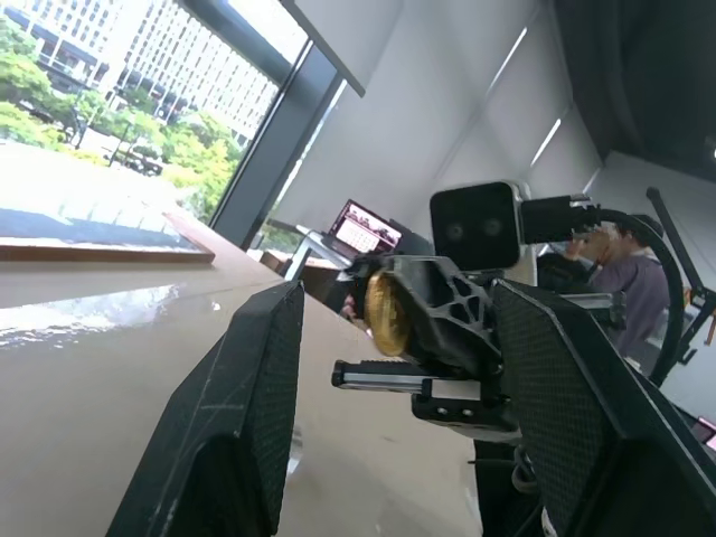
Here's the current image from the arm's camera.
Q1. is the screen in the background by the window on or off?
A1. The screen is on.

Q2. please estimate depth for point 254,276
In centimeters, please. Reply in plain English.
A2. I'd say 70.8cm.

Q3. How far back from the lens is point 147,304? In centimeters, please. Reply in plain English.
A3. The camera is 41.4cm from point 147,304.

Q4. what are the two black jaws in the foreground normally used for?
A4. They're used for gripping and holding objects.

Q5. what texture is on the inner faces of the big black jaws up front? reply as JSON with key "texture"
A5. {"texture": "fine grid"}

Q6. Can you tell me which is farther away, the gold coin located at 385,316 or point 512,265? Reply in plain English.
A6. The farther one is point 512,265.

